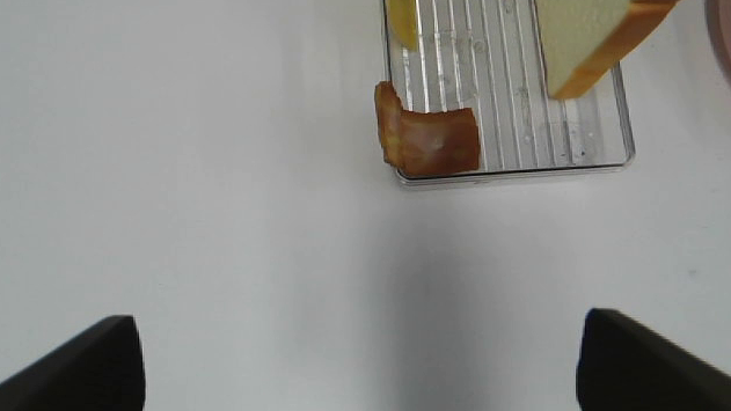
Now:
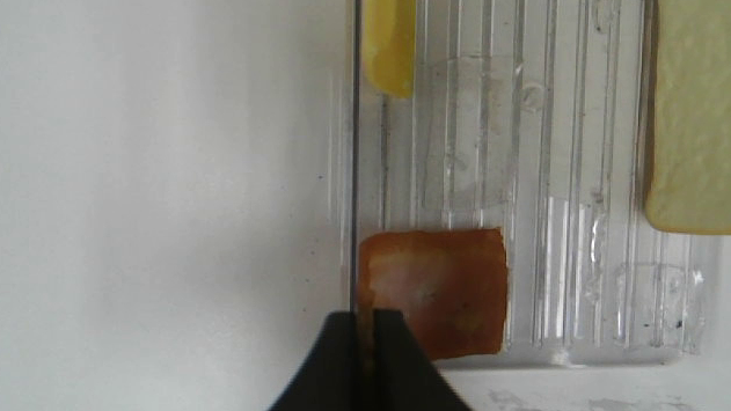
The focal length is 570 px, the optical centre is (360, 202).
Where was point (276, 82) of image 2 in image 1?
[351, 52]
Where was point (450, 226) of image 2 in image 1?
[445, 110]
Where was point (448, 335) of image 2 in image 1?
[451, 163]
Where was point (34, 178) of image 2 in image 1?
[244, 104]
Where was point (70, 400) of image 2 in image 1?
[263, 207]
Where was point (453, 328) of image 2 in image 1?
[453, 159]
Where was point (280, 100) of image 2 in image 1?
[354, 59]
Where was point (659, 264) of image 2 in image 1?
[564, 121]
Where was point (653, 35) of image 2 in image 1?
[536, 9]
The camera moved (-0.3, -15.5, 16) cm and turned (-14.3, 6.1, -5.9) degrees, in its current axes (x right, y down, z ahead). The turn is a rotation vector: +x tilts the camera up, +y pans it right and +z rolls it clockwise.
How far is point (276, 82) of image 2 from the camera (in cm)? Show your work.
Same point in image 1: (351, 52)
Lens distortion: small
Corrected for the turn = (351, 52) rotated by (14.3, -6.1, 5.9) degrees = (311, -119)
Parallax in y = -119 - 82 = -201 px
Pixels from centre = -119 - 202 = -321 px
Depth = (focal length * move down - pixels from centre * move ahead) / parallax = (570 * (-15.5) - (-321) * 16) / (-201) = (-8835 - (-5136)) / (-201) = -3699 / (-201) = 18.4 cm
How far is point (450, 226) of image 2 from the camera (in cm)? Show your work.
Same point in image 1: (445, 110)
Lens distortion: small
Corrected for the turn = (445, 110) rotated by (14.3, -6.1, 5.9) degrees = (405, -36)
Parallax in y = -36 - 226 = -262 px
Pixels from centre = -36 - 202 = -238 px
Depth = (focal length * move down - pixels from centre * move ahead) / parallax = (570 * (-15.5) - (-238) * 16) / (-262) = (-8835 - (-3808)) / (-262) = -5027 / (-262) = 19.2 cm
